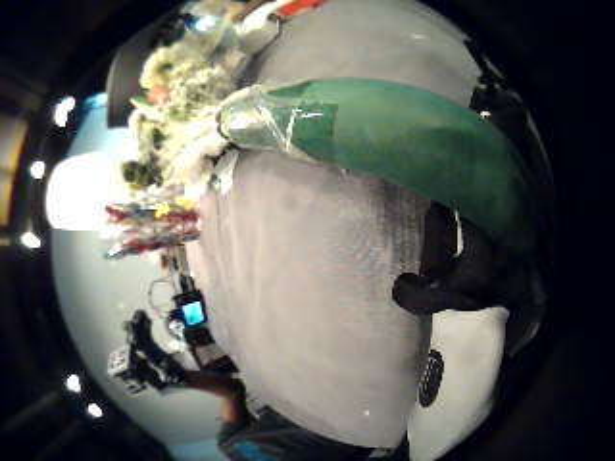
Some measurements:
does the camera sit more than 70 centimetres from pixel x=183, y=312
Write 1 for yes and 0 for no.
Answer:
0
